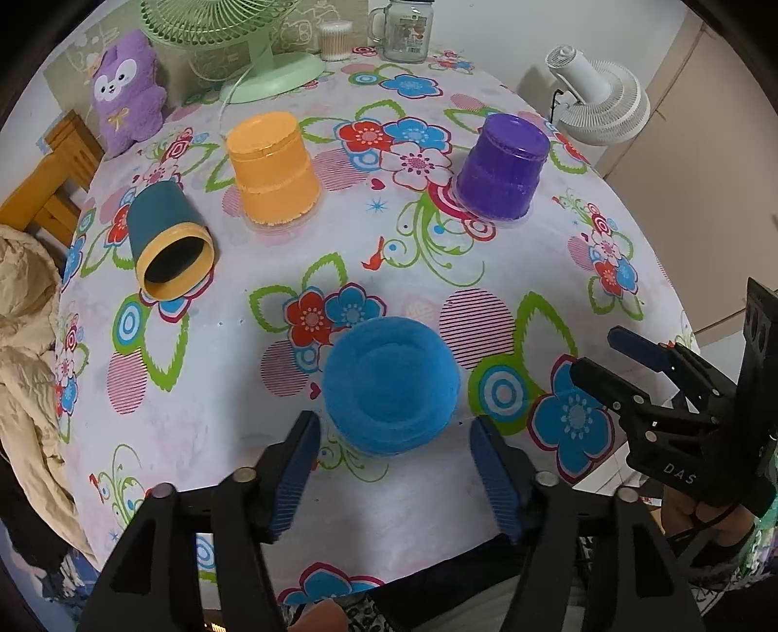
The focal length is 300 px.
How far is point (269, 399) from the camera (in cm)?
18.5
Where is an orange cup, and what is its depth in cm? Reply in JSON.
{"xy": [273, 170], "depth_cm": 16.8}
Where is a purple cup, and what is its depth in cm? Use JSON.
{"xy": [503, 165], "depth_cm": 17.9}
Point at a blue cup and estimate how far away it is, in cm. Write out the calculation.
Location: (391, 383)
Edge pixels: (330, 418), (450, 351)
Apparent size = sqrt((450 - 330)^2 + (418 - 351)^2) = 137 px
True size: about 5.2 cm
Depth = focal length * true size / apparent size = 300 * 5.2 / 137 = 11.4 cm
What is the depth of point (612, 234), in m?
0.248
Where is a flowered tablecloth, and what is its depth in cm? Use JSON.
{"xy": [348, 518], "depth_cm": 16.5}
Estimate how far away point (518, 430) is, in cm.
18.7
